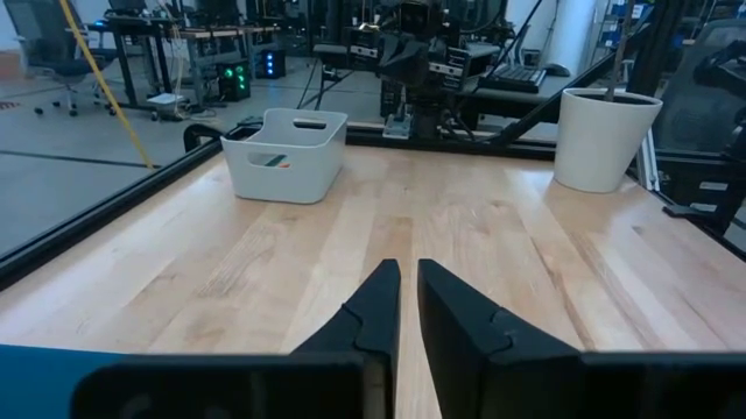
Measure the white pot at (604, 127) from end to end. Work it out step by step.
Physical size ≈ 14.0 cm
Endpoints: (597, 192), (611, 102)
Size in the image = √((611 - 597)² + (192 - 102)²) = 91 px
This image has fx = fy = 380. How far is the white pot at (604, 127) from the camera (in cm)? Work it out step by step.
Depth = focal length · physical size / size in the image = 380 · 14.0 / 91 = 58.5 cm
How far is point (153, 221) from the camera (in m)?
0.451
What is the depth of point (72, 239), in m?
0.396
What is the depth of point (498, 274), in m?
0.389
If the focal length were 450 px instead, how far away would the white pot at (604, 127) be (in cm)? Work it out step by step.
Depth = focal length · physical size / size in the image = 450 · 14.0 / 91 = 69.2 cm
